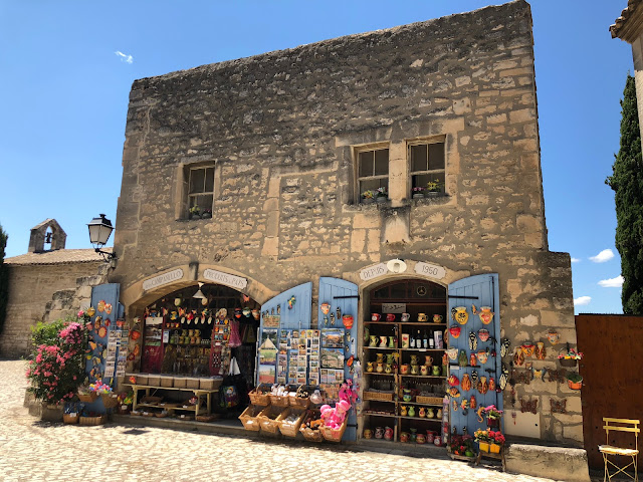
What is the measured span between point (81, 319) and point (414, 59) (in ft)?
22.2

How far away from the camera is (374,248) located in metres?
6.45

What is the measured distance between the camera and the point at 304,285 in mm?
6715

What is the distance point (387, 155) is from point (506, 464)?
13.8 feet

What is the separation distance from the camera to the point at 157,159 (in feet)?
27.5

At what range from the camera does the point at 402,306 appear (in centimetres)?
670

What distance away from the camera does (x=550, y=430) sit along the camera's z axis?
5238 millimetres

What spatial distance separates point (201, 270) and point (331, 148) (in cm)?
282

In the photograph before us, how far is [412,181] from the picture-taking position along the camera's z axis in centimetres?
665

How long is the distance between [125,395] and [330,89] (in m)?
5.90

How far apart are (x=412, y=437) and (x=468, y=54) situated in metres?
5.12

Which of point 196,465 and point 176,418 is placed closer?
point 196,465

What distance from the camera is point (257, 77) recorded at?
7.79m

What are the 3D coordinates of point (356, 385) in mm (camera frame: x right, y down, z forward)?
(451, 1874, 6172)

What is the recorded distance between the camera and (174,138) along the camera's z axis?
8281mm

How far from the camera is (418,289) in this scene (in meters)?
6.53

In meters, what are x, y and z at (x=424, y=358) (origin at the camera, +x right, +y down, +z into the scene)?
(1.44, 1.65, 6.62)

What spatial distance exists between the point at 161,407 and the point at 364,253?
4242mm

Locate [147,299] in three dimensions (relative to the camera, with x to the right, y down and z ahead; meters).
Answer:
(-3.01, 1.01, 8.20)

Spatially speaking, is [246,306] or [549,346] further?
[246,306]

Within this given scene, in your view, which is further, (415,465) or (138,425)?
(138,425)
